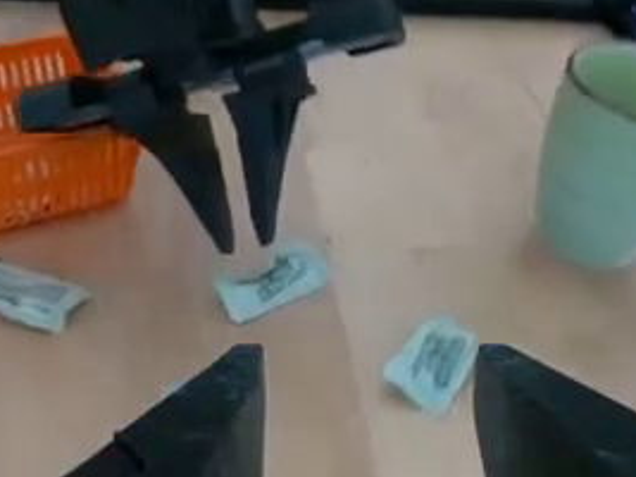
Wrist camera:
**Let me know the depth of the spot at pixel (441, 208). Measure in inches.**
Estimated at 18.3 inches.

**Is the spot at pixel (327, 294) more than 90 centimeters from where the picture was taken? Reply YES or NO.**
NO

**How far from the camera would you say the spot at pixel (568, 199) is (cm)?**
I'd estimate 41.0 centimeters.

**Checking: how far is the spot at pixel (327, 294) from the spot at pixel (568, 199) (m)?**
It's about 0.136 meters.

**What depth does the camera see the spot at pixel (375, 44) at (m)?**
Close to 0.325 meters.

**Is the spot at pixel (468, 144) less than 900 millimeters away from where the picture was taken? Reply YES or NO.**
YES

